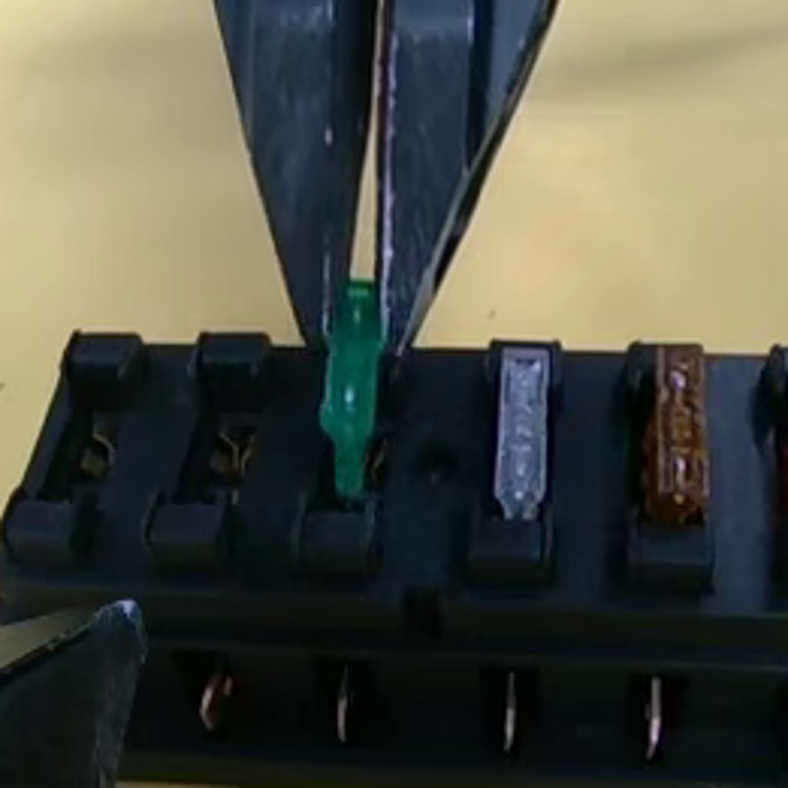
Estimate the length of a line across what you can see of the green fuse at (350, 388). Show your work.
Real size ≈ 2.3 cm
Endpoints: (341, 496), (360, 279)
Apparent size = √((360 − 341)² + (496 − 279)²) = 218 px
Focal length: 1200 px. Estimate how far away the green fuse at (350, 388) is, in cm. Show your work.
Distance from the camera = focal length × real size ÷ apparent size = 1200 × 2.3 ÷ 218 = 12.7 cm
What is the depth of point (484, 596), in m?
0.118
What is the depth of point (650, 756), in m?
0.127
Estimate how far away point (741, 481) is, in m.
0.125
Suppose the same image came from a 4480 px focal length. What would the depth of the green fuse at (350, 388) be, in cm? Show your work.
Distance from the camera = focal length × real size ÷ apparent size = 4480 × 2.3 ÷ 218 = 47.3 cm
